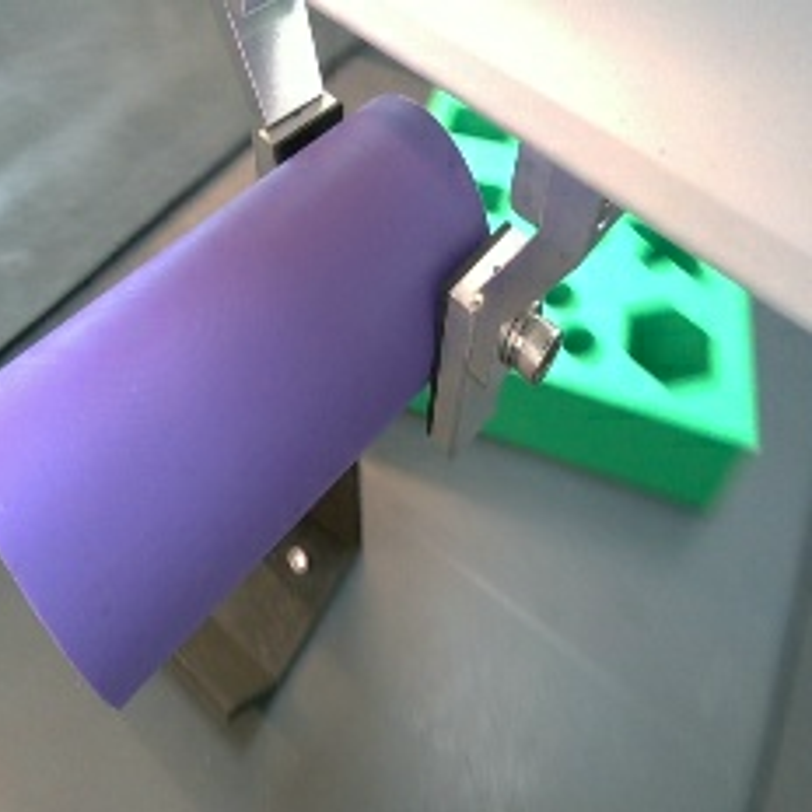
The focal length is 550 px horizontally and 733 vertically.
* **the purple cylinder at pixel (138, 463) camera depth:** 9 cm
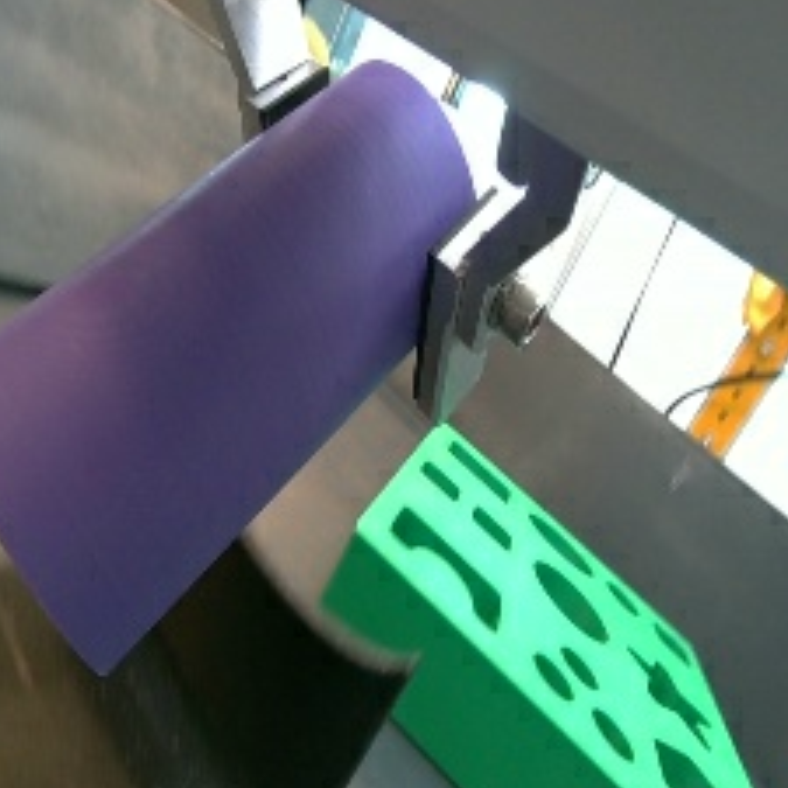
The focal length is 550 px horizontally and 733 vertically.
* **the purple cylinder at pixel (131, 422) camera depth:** 9 cm
